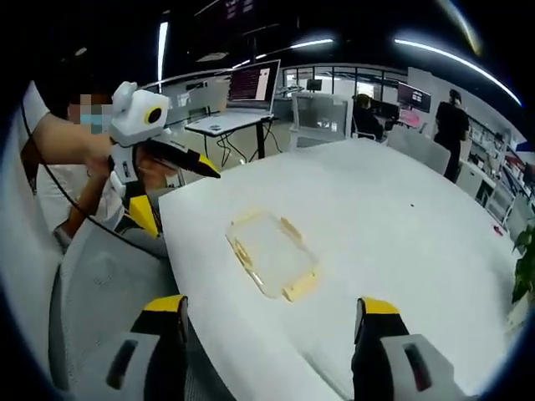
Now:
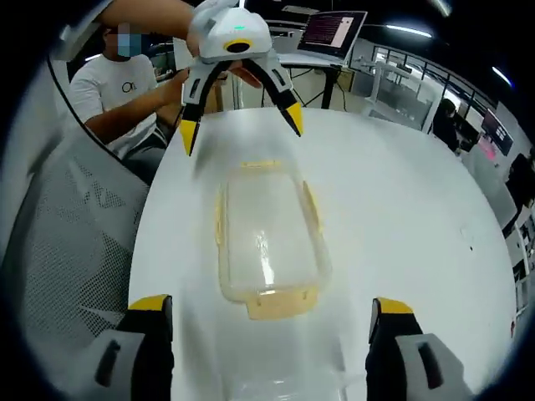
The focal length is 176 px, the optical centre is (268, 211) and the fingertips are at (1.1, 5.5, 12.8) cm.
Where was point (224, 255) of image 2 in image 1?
[255, 275]
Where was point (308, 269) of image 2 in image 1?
[306, 262]
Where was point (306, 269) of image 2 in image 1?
[304, 263]
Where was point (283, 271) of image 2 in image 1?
[293, 268]
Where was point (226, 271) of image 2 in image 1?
[262, 283]
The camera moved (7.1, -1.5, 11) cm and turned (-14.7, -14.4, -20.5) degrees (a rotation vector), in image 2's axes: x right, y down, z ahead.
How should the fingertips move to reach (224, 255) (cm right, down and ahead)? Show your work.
Match in image 1: (255, 275)
Lens distortion: small
With the camera's turn undone = (255, 275) rotated by (14.7, 14.4, 20.5) degrees = (286, 228)
Disparity in x = 286 - 224 = 62 px
Pixels from centre = 286 - 268 = 18 px
Depth = (focal length * move right - pixels from centre * move ahead) / disparity = (176 * 7.1 - 18 * 11) / 62 = (1249.6 - 198) / 62 = 1051.6 / 62 = 17.0 cm
Right of the camera ~ -4.4 cm
Down from the camera ~ 4.4 cm
From the fingertips = (right, down, depth) - fingertips = (-4.4, 4.4, 17.0) - (1.1, 5.5, 12.8) = (-5.5, -1.1, 4.2) cm
If I closed now, would that point be between the fingertips? no
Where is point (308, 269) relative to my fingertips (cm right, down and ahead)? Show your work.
Match in image 1: (306, 262)
Lens distortion: small
With the camera's turn undone = (306, 262) rotated by (14.7, 14.4, 20.5) degrees = (338, 236)
Disparity in y = 236 - 269 = -33 px
Pixels from centre = 236 - 211 = 25 px
Depth = (focal length * move down - pixels from centre * move ahead) / disparity = (176 * (-1.5) - 25 * 11) / (-33) = (-264 - 275) / (-33) = -539 / (-33) = 16.3 cm
Right of the camera ~ 3.9 cm
Down from the camera ~ 5.7 cm
From the fingertips = (right, down, depth) - fingertips = (3.9, 5.7, 16.3) - (1.1, 5.5, 12.8) = (2.8, 0.2, 3.5) cm
If I closed now, would that point be between the fingertips? no
